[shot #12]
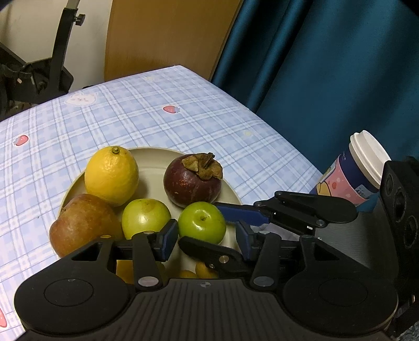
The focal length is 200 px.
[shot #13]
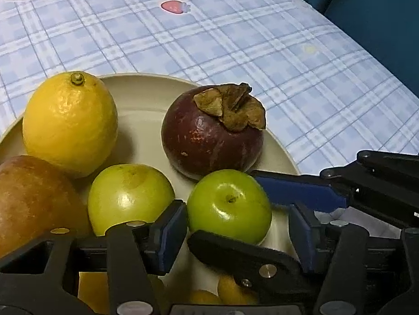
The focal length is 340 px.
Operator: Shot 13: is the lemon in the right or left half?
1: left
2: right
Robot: 1
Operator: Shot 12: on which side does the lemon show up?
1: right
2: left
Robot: 2
